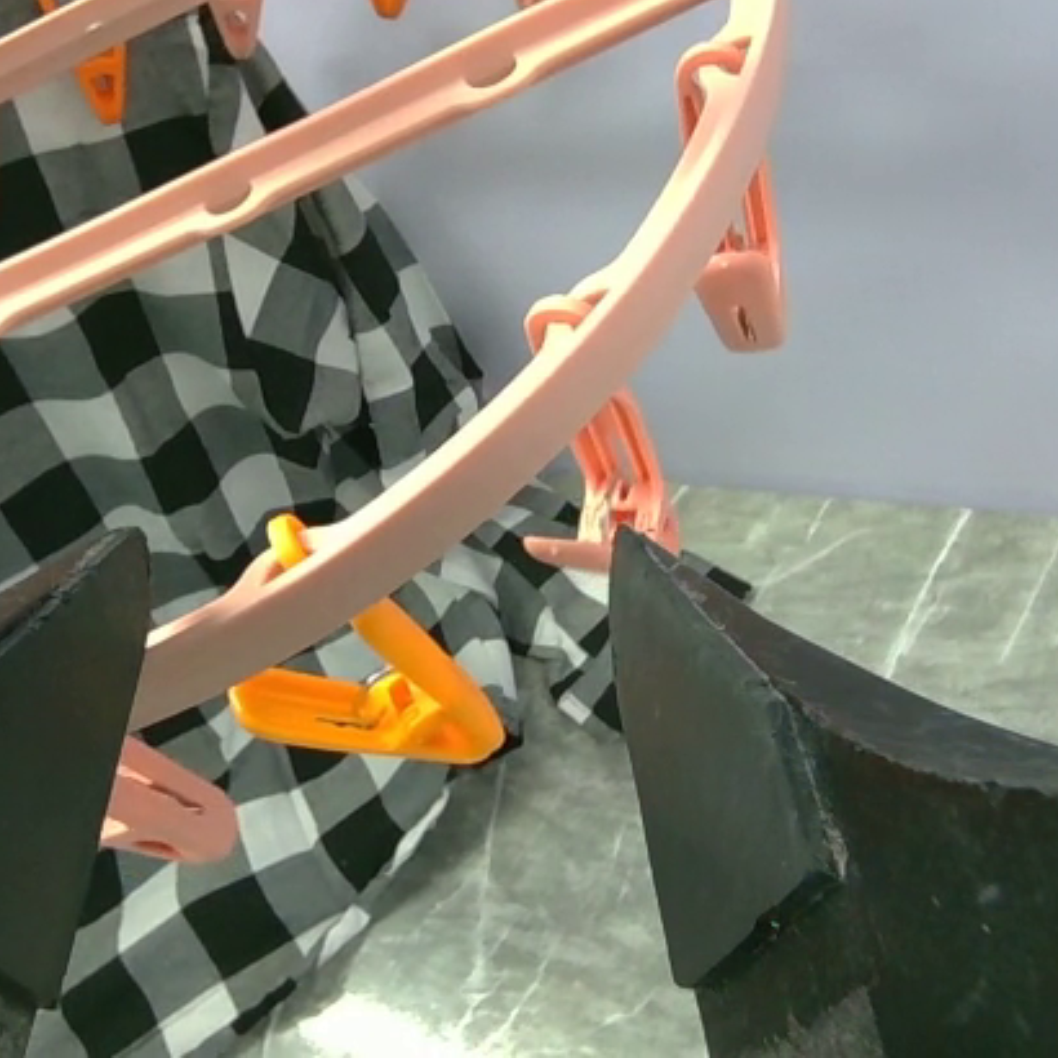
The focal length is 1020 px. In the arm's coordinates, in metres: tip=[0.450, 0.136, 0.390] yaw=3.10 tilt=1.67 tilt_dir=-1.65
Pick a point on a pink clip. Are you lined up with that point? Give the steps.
Pink clip: at (169, 814)
Where the gripper would land if it went straight down: (372, 558)
Gap right in the picture ≈ -0.064 m
Gap up in the picture ≈ -0.007 m
Picture right, in the arm's axes = (cos(yaw), sin(yaw)) = (cos(3.10), sin(3.10)) = (-0.999, 0.042)
Picture up, in the arm's axes = (-sin(yaw), cos(yaw)) = (-0.042, -0.999)
Move = gap right · picture right + gap up · picture up = -0.064 · (-0.999, 0.042) + (-0.007) · (-0.042, -0.999) = (0.064, 0.004) m
New position = tip + move = (0.450, 0.136) + (0.064, 0.004) = (0.514, 0.140) m
Distance to move = √(0.064² + 0.004²) = 0.064 m
Lined up (within 0.02 m)? 0.064 ≥ 0.02, so no
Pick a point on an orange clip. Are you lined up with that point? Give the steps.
Orange clip: at (421, 710)
Where the gripper would land if it went straight down: (372, 558)
Gap right in the picture ≈ -0.009 m, after correcting for the viewing angle (in raw pixels, the point is right of the landing spot)
Gap up in the picture ≈ 0.002 m
Picture right, in the arm's axes = (cos(yaw), sin(yaw)) = (cos(3.10), sin(3.10)) = (-0.999, 0.042)
Picture up, in the arm's axes = (-sin(yaw), cos(yaw)) = (-0.042, -0.999)
Move = gap right · picture right + gap up · picture up = -0.009 · (-0.999, 0.042) + 0.002 · (-0.042, -0.999) = (0.009, -0.002) m
New position = tip + move = (0.450, 0.136) + (0.009, -0.002) = (0.459, 0.134) m
Distance to move = √(0.009² + (-0.002)²) = 0.009 m
Lined up (within 0.02 m)? 0.009 < 0.02, so yes
